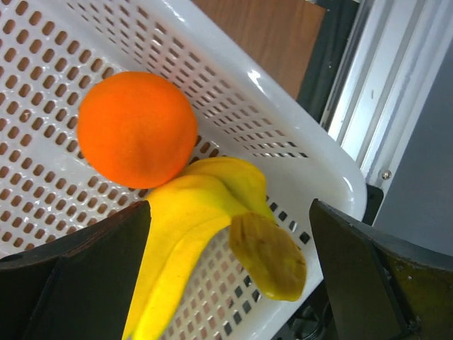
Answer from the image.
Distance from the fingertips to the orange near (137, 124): 2.8 inches.
